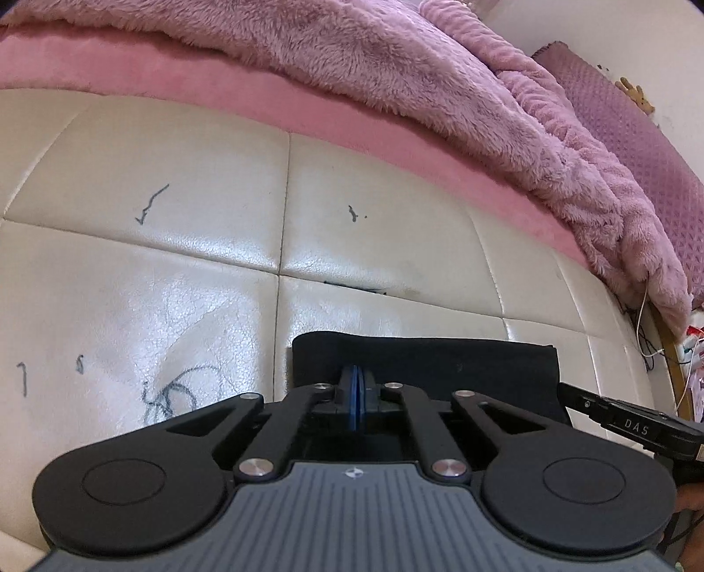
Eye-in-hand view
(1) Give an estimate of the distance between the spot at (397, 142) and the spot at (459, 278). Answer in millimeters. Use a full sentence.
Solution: The Euclidean distance from the spot at (397, 142) to the spot at (459, 278) measures 167 millimeters.
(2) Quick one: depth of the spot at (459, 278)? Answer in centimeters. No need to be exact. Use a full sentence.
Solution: The z-distance from the camera to the spot at (459, 278) is 27 centimeters.
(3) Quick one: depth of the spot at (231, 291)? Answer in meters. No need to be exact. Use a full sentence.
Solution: The estimated depth of the spot at (231, 291) from the camera is 0.17 meters.
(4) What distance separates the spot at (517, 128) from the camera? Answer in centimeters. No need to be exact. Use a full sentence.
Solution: Along the camera's viewing axis, the spot at (517, 128) is 37 centimeters out.
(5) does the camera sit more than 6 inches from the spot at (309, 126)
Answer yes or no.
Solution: yes
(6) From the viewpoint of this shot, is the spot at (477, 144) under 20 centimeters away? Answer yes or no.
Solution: no
